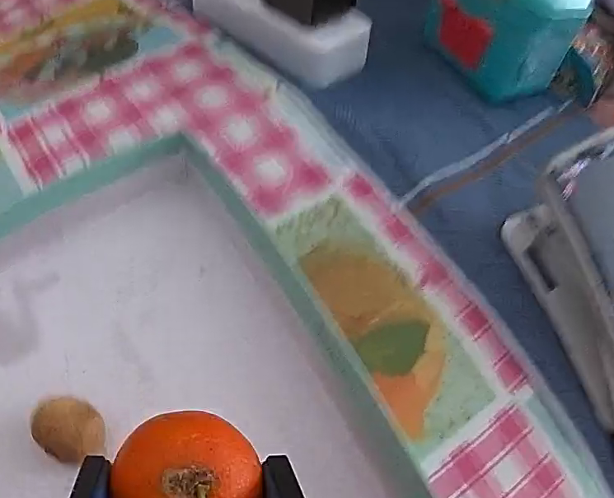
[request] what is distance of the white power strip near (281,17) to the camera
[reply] 0.267m.
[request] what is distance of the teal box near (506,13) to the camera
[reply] 0.243m.
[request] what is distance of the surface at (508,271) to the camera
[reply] 0.226m.
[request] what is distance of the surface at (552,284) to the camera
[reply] 0.223m.
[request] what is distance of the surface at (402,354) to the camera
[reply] 0.198m.
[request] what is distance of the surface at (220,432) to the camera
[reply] 0.107m.
